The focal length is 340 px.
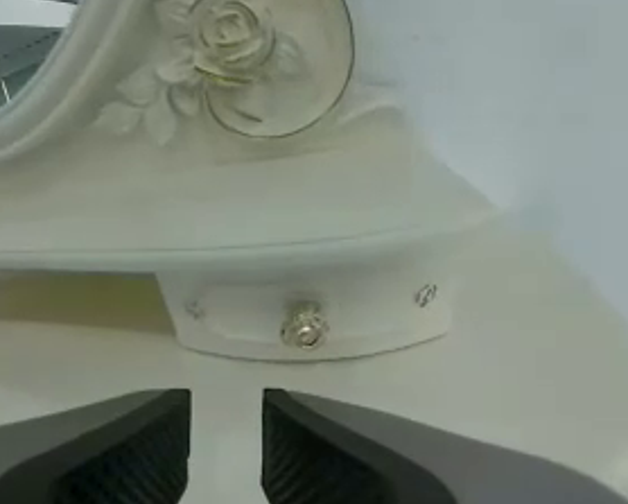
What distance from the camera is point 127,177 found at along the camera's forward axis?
0.26 m

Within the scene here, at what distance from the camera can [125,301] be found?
27.0 cm

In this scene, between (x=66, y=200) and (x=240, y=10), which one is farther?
(x=66, y=200)

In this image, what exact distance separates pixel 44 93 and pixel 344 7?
248 mm

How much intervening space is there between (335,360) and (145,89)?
9.65 inches

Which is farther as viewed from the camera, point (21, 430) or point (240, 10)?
point (240, 10)

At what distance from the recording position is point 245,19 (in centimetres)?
19.9

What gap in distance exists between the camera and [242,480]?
0.15 m

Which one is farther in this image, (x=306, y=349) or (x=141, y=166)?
(x=141, y=166)

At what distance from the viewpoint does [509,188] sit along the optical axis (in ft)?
1.09

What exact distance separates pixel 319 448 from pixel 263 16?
0.24 meters

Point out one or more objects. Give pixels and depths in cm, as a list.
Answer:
- closed drawer (231,319): 20.0 cm

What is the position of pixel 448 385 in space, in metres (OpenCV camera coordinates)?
(0.078, 0.074, 0.189)

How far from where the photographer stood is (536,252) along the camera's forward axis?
0.945 feet

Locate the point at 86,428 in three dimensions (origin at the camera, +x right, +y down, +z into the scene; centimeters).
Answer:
(-5.1, 4.3, 6.3)

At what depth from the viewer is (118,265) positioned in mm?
160

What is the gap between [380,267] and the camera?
0.582ft

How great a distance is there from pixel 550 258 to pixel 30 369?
433 mm
